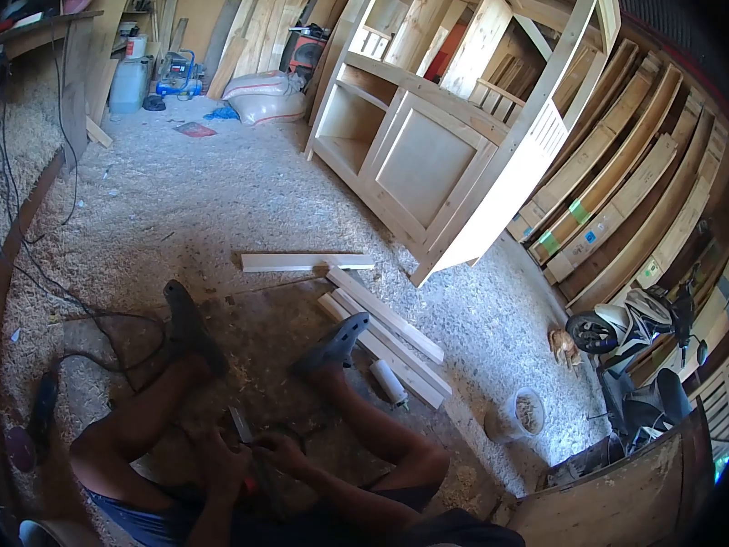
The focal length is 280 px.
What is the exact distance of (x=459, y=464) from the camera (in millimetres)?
737

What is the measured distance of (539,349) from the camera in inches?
57.22

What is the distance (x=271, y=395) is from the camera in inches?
26.62

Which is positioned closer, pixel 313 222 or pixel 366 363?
pixel 366 363

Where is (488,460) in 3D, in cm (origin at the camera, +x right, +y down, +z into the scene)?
(49.5, 72.0, 82.7)

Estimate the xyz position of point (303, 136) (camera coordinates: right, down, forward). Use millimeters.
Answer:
(-478, -1099, 2020)

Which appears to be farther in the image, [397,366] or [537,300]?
[537,300]

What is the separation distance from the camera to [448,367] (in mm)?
1056

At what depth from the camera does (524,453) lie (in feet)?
2.94

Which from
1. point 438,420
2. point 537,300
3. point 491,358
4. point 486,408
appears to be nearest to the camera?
point 438,420

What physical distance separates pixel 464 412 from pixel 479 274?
938mm

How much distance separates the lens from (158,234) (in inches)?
32.12

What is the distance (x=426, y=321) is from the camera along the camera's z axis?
1164mm

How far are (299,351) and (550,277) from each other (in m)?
2.44

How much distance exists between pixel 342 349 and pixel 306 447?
11.70 inches

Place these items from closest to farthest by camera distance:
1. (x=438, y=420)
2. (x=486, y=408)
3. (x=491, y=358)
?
(x=438, y=420) < (x=486, y=408) < (x=491, y=358)

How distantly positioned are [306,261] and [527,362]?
1.28 meters

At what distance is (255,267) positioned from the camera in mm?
920

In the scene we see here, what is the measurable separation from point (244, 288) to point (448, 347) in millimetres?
837

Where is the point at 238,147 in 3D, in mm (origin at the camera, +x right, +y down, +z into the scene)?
(-776, -789, 1493)

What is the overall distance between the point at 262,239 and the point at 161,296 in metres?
0.46

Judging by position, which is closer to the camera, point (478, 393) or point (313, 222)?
point (478, 393)

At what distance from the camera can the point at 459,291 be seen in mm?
1425
